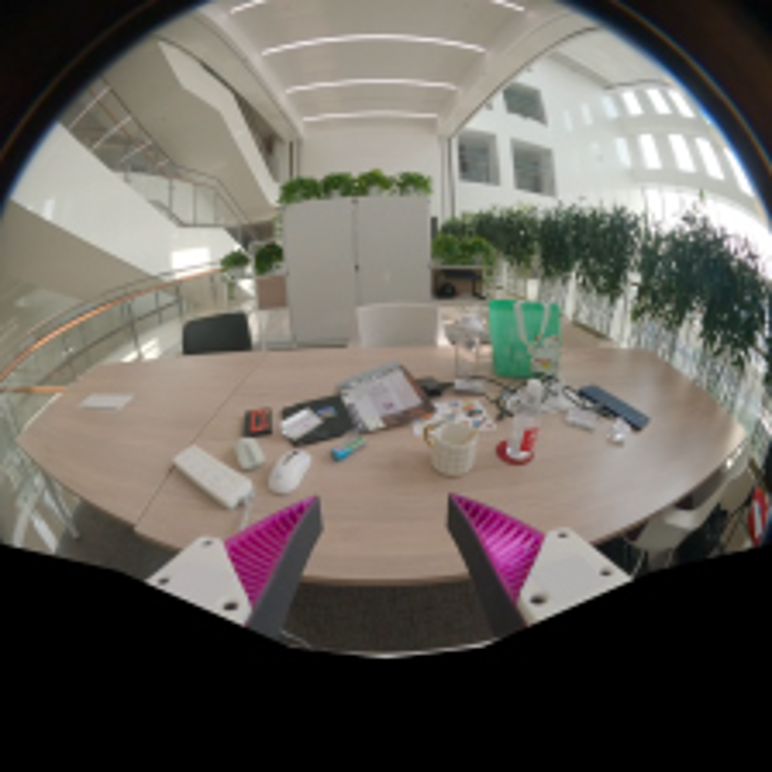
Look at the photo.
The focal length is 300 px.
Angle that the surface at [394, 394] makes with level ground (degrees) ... 15
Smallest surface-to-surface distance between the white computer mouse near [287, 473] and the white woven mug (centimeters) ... 24.0
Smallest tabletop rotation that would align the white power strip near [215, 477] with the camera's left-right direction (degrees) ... 25
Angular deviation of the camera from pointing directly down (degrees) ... 63
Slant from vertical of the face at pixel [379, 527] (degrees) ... 90
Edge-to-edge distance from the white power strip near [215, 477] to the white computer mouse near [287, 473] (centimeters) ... 3.6
